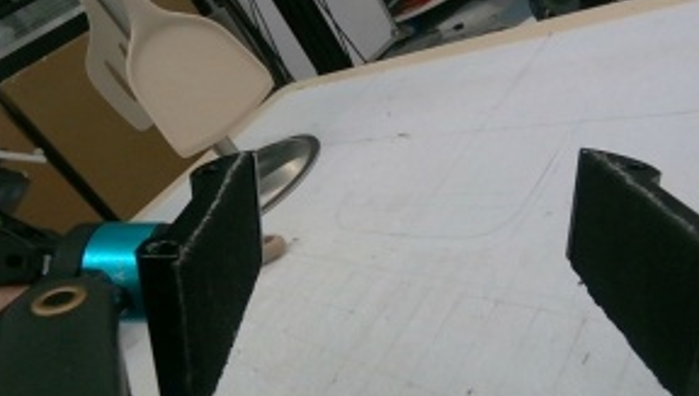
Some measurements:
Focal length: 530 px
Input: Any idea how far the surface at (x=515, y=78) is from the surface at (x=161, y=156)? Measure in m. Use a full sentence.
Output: Measured point to point, the surface at (x=515, y=78) and the surface at (x=161, y=156) are 1.850 metres apart.
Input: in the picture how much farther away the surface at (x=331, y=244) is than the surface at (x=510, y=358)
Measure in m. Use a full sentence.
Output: The surface at (x=331, y=244) is more remote from the camera than the surface at (x=510, y=358) by 0.136 metres.
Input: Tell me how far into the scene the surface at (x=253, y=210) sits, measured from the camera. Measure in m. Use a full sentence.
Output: The camera sees the surface at (x=253, y=210) at a depth of 0.099 metres.
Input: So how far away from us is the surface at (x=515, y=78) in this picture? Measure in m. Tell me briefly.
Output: The scene depth at the surface at (x=515, y=78) is 0.380 metres.
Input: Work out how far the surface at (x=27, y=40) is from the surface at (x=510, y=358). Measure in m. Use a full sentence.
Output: distance from the surface at (x=27, y=40) to the surface at (x=510, y=358) is roughly 2.257 metres
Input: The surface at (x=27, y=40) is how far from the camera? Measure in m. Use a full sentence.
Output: The distance between the lens and the surface at (x=27, y=40) is 1.955 metres.
